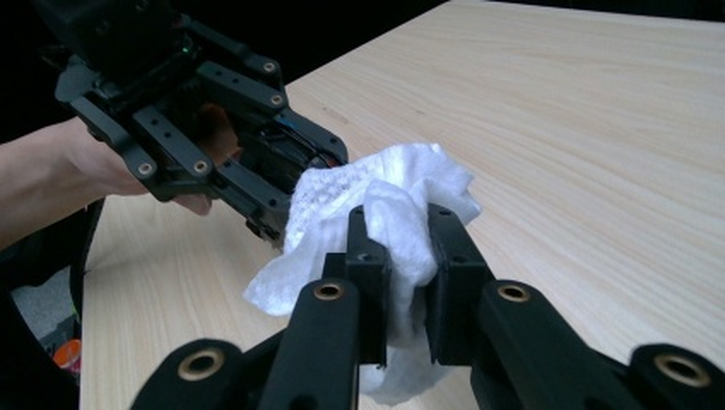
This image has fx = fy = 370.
Compute the depth of the wet wipe located at column 385, row 205 in camera coordinates.
8.4 centimeters
is the point at column 387, row 392 behind the point at column 695, row 120 depth-wise
Yes or no?
no
Give me the range from the camera to the point at column 616, row 246.
21.2 centimeters
What is the distance between the camera and the point at column 412, row 96?
40.0 centimeters
Depth of the point at column 657, row 89 from the viewer?
30.1 centimeters
From the camera, how far is the point at column 626, row 55?
34.6 centimeters
How far is it from the wet wipe located at column 385, row 205 over to the point at column 616, row 246?
19.1 centimeters
Checking: how far is the point at column 445, row 101 from my camera right now?
37.5 centimeters
